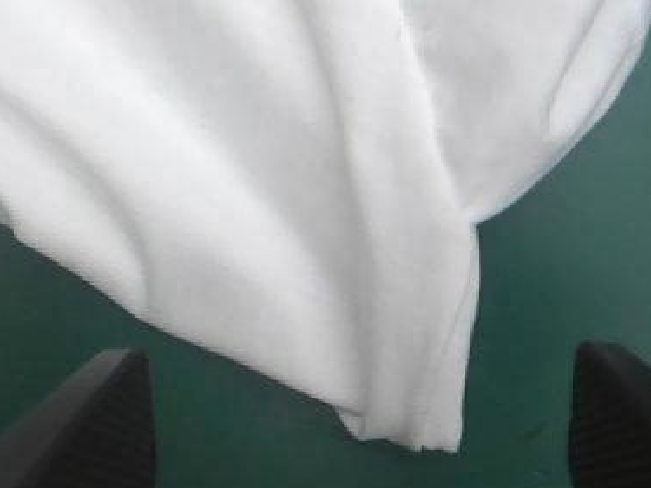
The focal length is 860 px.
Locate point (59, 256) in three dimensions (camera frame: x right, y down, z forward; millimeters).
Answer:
(-73, 3, 239)

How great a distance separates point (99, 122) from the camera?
23.4 centimetres

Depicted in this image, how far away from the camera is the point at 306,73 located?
0.226m

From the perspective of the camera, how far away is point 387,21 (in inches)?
8.75

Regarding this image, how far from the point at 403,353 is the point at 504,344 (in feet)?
0.087

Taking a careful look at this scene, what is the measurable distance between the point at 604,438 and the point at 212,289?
143mm

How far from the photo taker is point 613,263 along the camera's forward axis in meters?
0.223

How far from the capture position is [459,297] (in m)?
0.228

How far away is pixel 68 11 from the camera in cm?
23.2

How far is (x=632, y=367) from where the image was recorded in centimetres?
10.9

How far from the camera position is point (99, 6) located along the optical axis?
0.231 m

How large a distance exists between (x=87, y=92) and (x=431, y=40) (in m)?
0.094

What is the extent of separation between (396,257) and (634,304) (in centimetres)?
6.3

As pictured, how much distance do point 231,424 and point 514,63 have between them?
12.3cm

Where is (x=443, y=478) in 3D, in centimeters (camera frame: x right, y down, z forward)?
(3.2, 6.2, 23.4)

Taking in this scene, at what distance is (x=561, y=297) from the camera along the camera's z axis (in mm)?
226

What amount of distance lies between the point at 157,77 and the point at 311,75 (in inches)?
1.66

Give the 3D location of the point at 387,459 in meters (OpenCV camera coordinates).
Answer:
(0.017, 0.058, 0.235)
